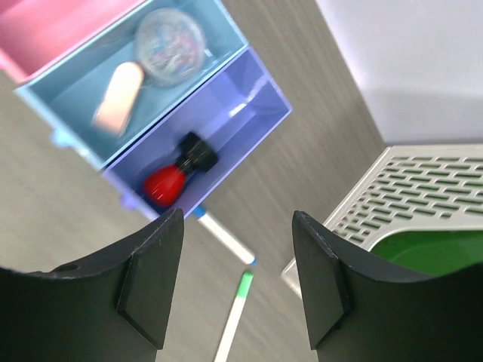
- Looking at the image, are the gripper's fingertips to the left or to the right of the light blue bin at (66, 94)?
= right
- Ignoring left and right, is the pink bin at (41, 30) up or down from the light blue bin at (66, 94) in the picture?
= up
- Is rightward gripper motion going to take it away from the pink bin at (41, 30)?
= Yes.
